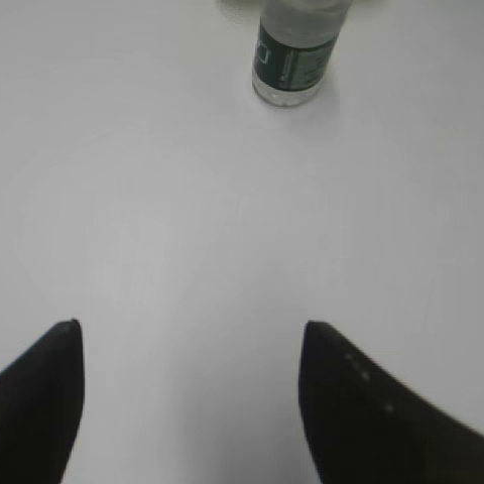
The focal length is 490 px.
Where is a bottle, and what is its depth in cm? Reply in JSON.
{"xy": [297, 29], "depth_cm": 34.0}
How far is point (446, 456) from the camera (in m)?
0.067
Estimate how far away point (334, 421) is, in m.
0.095
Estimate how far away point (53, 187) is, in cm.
40.1
